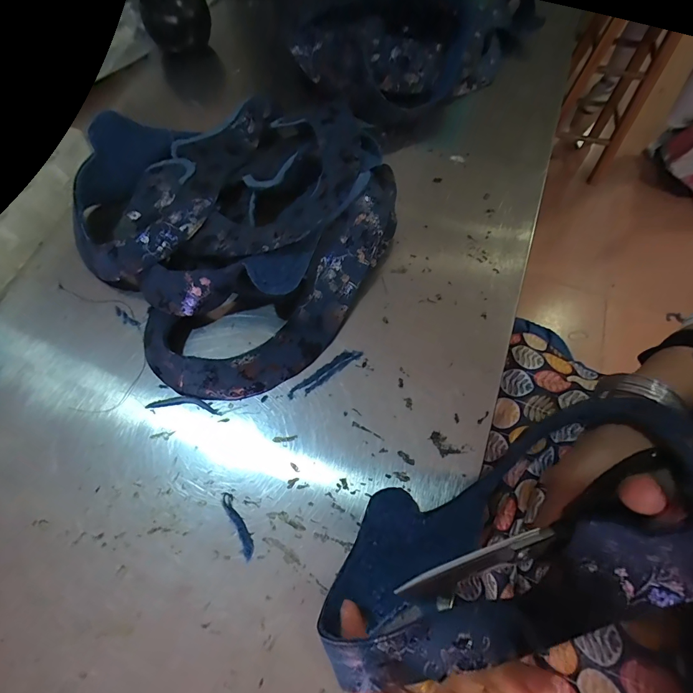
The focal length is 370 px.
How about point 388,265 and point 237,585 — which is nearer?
point 237,585

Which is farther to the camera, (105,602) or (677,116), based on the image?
(677,116)

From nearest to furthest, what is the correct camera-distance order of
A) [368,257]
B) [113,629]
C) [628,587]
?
[628,587] → [113,629] → [368,257]

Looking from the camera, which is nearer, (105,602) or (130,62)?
(105,602)

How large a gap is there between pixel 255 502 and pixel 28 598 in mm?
149

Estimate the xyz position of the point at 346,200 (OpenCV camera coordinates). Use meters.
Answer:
(0.000, -0.120, 0.307)

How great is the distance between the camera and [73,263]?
35.1 cm

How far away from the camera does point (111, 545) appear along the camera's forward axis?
25.1 cm

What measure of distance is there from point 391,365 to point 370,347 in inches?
0.92

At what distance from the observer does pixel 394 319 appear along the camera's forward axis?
0.326 metres

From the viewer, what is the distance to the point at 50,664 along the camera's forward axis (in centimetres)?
22.3

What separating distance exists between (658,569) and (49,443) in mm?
399

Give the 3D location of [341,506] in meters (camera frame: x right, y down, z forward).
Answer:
(-0.004, 0.112, 0.261)

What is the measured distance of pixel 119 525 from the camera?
0.840 ft

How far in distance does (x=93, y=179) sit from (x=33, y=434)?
0.750 feet

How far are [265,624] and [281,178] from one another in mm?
336

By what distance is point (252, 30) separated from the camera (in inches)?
23.96

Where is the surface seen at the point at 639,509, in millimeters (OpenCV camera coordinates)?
(147, 82, 187)

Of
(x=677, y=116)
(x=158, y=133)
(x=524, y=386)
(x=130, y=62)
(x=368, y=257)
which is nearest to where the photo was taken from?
(x=368, y=257)

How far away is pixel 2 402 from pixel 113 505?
0.131 m

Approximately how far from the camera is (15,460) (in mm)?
274

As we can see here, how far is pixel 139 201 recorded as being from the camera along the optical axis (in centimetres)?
33.9

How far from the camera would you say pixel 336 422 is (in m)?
0.289
